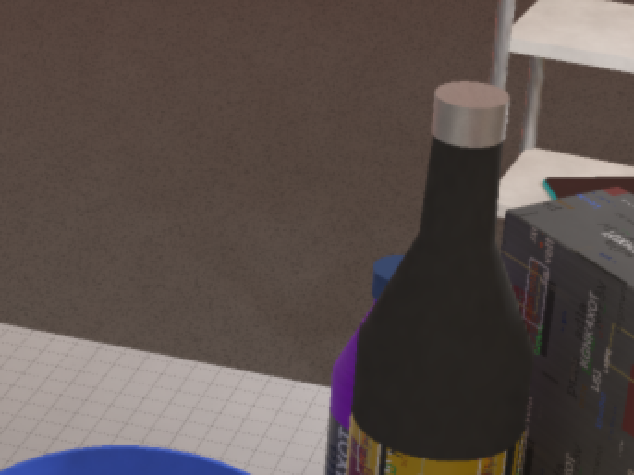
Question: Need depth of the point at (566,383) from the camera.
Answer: around 86.5 cm

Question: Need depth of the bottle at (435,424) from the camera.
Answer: around 79.1 cm

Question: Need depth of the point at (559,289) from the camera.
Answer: around 85.8 cm

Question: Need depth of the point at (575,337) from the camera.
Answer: around 85.4 cm

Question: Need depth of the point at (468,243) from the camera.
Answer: around 77.9 cm

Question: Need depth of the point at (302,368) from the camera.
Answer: around 248.1 cm

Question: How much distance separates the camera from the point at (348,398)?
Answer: around 88.3 cm

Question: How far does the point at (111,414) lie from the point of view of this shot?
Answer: around 110.3 cm

